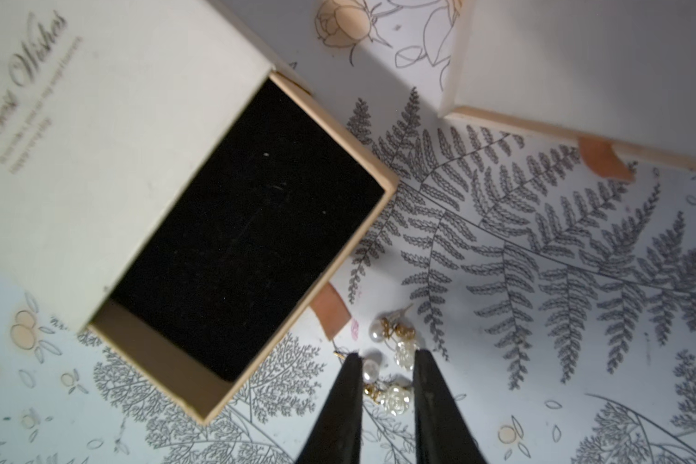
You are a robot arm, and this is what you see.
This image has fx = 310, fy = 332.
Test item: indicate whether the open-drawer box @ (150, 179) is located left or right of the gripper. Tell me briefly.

Left, that's it.

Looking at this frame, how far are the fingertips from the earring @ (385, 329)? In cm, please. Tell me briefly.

Looks like 2.6 cm.

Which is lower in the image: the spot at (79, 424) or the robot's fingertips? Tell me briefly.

The spot at (79, 424) is lower in the image.

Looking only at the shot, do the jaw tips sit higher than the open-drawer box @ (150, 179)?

No.

